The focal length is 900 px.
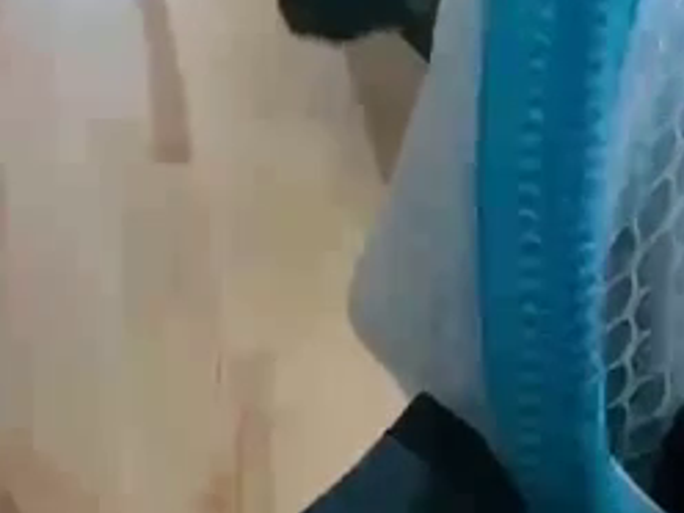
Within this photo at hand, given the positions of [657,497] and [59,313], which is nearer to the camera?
[657,497]

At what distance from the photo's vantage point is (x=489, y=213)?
68mm

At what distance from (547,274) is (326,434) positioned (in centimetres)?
34.5

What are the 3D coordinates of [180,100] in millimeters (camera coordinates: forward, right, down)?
(502, -84, -84)

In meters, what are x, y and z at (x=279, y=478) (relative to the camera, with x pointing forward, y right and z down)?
(0.390, -0.024, 0.093)

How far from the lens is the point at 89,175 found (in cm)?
46.5

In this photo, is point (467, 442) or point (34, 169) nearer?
point (467, 442)

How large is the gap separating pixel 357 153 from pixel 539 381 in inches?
17.10

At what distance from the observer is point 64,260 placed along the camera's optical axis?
0.437m

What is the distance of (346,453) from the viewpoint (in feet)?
1.309

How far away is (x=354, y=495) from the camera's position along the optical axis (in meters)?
0.066

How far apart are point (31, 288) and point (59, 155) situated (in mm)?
76

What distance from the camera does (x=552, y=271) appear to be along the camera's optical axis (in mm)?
67

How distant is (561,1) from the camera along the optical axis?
0.207ft

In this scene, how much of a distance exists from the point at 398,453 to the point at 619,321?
22 millimetres

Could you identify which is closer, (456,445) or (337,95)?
(456,445)

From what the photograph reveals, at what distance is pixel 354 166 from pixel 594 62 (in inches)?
16.96

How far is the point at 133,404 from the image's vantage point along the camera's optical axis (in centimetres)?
40.2

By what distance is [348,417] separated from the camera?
1.342 ft

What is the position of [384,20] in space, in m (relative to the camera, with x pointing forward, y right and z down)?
(0.410, 0.020, -0.108)

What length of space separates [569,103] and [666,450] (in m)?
0.035
